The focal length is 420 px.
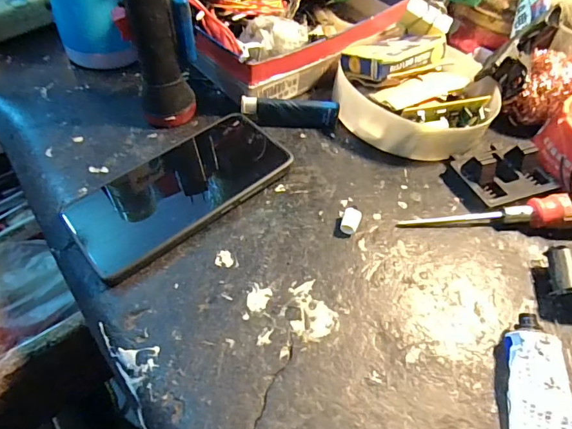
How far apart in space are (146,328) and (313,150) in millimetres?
187

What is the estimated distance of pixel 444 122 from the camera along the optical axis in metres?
0.326

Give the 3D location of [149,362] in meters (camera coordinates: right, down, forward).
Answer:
(-0.078, 0.084, 0.241)

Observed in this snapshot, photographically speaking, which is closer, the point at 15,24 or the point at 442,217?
the point at 442,217

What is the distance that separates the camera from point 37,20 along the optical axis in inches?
17.10

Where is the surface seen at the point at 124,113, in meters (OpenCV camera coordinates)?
(-0.143, -0.090, 0.367)

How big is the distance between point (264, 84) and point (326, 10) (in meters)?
0.170

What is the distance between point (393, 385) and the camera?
0.237 m

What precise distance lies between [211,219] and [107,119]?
5.93 inches

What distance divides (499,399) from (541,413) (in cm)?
1.9

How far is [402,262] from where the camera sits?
284 mm

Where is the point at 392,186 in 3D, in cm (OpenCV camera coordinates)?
(8.1, -2.1, 32.7)

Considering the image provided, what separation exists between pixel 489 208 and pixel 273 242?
0.511 feet

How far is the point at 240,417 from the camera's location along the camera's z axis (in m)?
0.222

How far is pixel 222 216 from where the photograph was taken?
0.986ft

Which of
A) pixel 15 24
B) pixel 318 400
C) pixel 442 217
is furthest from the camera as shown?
pixel 15 24

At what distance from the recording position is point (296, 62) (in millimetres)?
357

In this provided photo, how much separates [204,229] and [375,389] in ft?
0.483

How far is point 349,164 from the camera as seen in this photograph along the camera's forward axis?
340 mm

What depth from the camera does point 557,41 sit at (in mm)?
373

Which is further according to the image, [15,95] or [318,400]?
[15,95]

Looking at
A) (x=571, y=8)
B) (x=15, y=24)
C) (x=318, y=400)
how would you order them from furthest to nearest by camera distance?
(x=15, y=24) → (x=571, y=8) → (x=318, y=400)

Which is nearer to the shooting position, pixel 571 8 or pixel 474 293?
pixel 474 293
